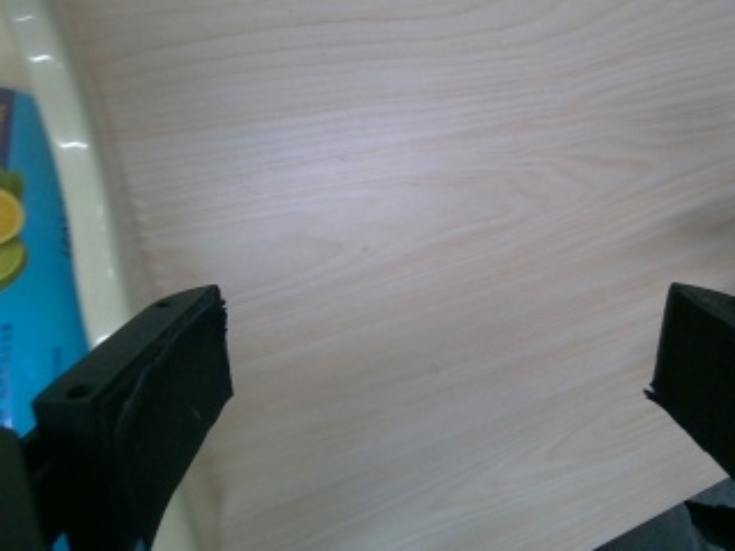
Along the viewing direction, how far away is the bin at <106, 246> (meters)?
about 0.129 m

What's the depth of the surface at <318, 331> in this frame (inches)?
about 11.3 in

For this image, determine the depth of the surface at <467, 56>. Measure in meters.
about 0.321 m

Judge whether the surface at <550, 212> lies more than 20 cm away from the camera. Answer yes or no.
yes

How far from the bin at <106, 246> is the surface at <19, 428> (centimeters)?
about 4.8 cm

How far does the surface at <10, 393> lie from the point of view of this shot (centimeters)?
about 12.8 cm

